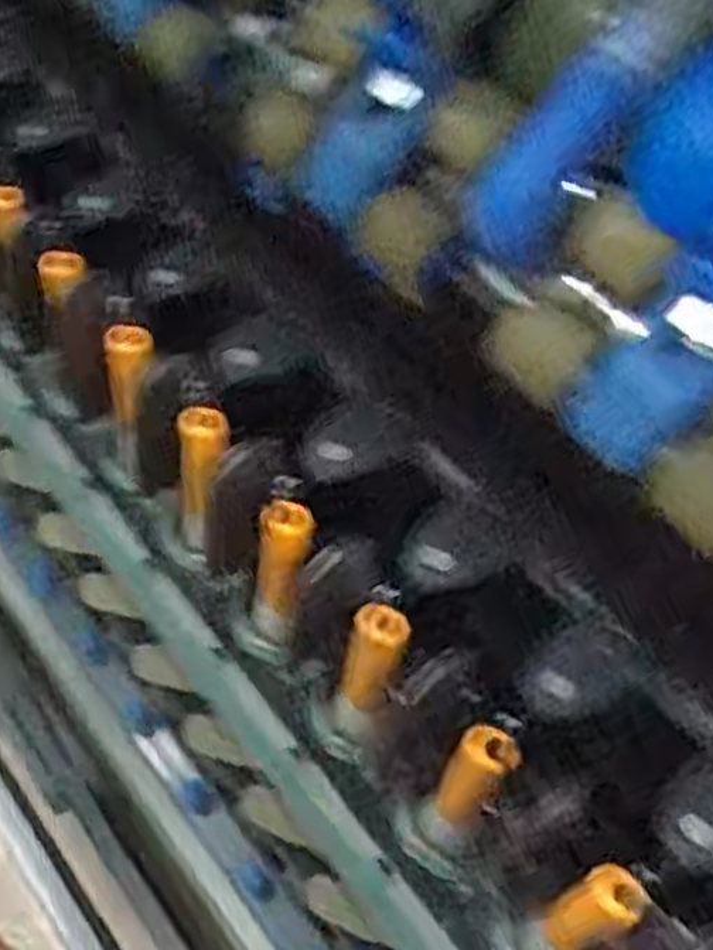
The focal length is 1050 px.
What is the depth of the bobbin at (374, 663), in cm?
50.4
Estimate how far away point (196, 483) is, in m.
0.564
